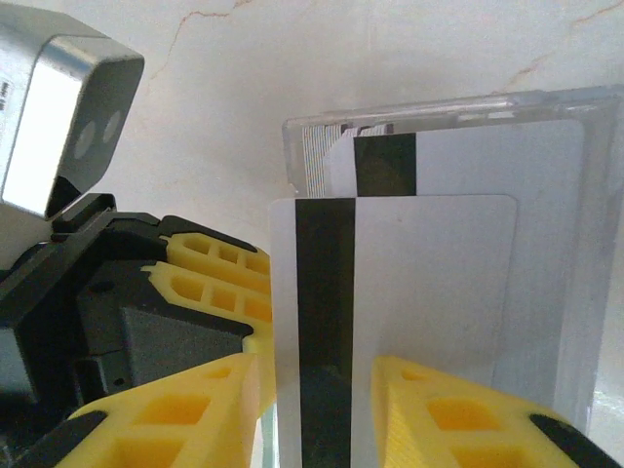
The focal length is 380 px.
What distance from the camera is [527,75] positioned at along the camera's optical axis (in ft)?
0.418

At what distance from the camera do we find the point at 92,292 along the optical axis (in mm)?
104

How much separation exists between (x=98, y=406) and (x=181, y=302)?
0.046 metres

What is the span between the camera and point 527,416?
0.063m

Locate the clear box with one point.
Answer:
[546,108]

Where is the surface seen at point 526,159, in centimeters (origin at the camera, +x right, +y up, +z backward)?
(4.4, 1.5, -7.6)

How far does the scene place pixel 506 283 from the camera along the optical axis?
0.267 feet

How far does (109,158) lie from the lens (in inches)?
4.77

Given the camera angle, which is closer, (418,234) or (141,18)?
(418,234)

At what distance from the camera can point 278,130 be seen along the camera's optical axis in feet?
0.660

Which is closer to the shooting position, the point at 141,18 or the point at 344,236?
the point at 344,236

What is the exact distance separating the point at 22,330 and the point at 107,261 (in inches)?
1.37

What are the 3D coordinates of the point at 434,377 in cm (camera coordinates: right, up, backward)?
(2.5, -2.9, -7.7)

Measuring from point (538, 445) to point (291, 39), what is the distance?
0.181 m

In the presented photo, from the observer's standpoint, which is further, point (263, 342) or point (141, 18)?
point (141, 18)

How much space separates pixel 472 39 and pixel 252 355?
12.9 centimetres

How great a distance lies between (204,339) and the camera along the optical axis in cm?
10.7

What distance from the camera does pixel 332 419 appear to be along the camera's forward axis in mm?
96
